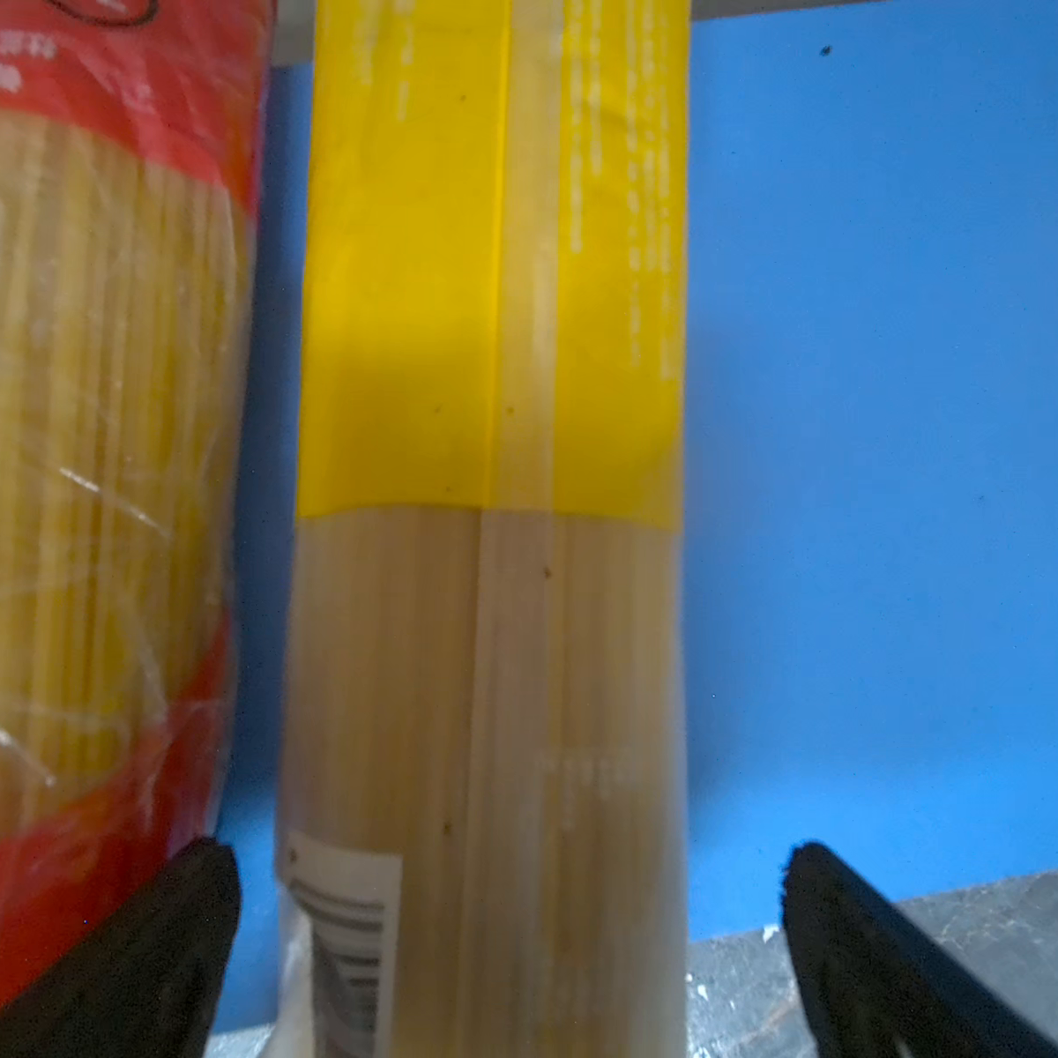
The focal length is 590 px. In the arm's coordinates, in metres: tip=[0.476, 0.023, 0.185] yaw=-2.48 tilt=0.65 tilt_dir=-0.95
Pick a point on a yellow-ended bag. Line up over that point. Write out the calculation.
Yellow-ended bag: pixel (488, 459)
Where the gripper would land: (504, 867)
Offset right in the picture ≈ -0.003 m
Offset up in the picture ≈ 0.063 m
Picture right, in the arm's axes = (cos(yaw), sin(yaw)) = (cos(-2.48), sin(-2.48)) = (-0.789, -0.614)
Picture up, in the arm's axes = (-sin(yaw), cos(yaw)) = (0.614, -0.789)
Move = offset right × picture right + offset up × picture up = -0.003 × (-0.789, -0.614) + 0.063 × (0.614, -0.789) = (0.041, -0.048) m
Goal = tip + move = (0.476, 0.023) + (0.041, -0.048) = (0.517, -0.025) m
Length of the move = √(0.041² + (-0.048)²) = 0.063 m
Already lined up (within 0.02 m)? 0.063 ≥ 0.02, so no
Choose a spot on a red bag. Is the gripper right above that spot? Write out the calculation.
Red bag: pixel (3, 459)
Where the gripper would land: (504, 867)
Offset right in the picture ≈ -0.080 m
Offset up in the picture ≈ 0.061 m
Picture right, in the arm's axes = (cos(yaw), sin(yaw)) = (cos(-2.48), sin(-2.48)) = (-0.789, -0.614)
Picture up, in the arm's axes = (-sin(yaw), cos(yaw)) = (0.614, -0.789)
Move = offset right × picture right + offset up × picture up = -0.080 × (-0.789, -0.614) + 0.061 × (0.614, -0.789) = (0.101, 0.001) m
Goal = tip + move = (0.476, 0.023) + (0.101, 0.001) = (0.577, 0.024) m
Length of the move = √(0.101² + 0.001²) = 0.101 m
Lined up (within 0.02 m)? 0.101 ≥ 0.02, so no
